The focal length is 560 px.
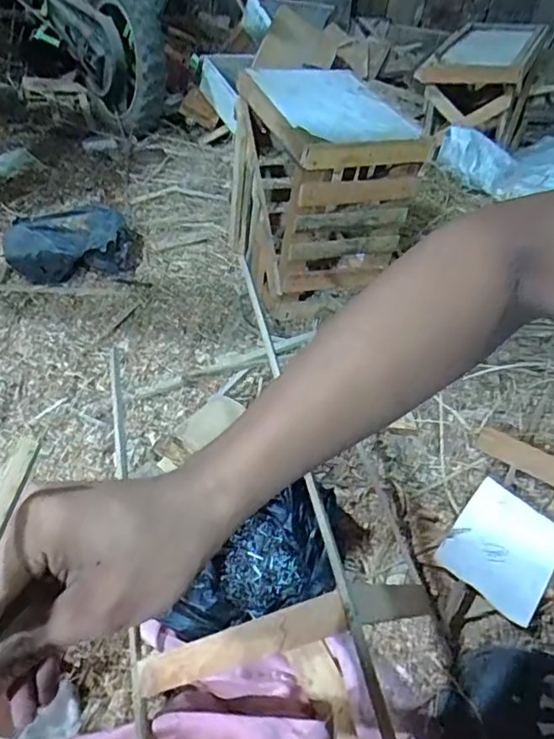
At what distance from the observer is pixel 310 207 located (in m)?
0.779

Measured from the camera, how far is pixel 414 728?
1.621 feet

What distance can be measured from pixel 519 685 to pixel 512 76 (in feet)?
4.317

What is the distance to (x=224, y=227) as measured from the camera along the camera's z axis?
1119mm

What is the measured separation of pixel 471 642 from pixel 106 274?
0.762 m

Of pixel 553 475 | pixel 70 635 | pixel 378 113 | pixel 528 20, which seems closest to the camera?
pixel 70 635

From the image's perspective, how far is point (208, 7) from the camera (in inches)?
77.73

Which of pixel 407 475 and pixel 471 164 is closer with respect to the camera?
pixel 407 475

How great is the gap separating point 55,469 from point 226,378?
0.251 m

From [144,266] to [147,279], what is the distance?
3.5 cm

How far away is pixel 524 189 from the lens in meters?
1.268

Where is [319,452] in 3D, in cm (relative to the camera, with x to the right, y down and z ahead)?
(2.3, 4.5, 30.7)

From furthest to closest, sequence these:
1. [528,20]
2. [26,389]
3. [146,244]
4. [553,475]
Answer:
1. [528,20]
2. [146,244]
3. [26,389]
4. [553,475]

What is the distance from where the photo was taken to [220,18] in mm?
1955

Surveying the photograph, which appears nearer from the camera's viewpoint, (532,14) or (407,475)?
(407,475)

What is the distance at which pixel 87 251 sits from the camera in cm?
95.9

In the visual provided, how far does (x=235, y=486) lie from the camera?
28.2cm

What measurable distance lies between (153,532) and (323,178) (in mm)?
619

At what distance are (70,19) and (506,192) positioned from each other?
46.00 inches

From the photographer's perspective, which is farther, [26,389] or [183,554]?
[26,389]

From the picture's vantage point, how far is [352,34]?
191.5 centimetres

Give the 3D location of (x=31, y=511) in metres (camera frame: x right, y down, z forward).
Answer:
(-0.104, 0.060, 0.238)

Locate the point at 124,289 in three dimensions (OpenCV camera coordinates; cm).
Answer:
(-25.4, -13.2, 93.7)
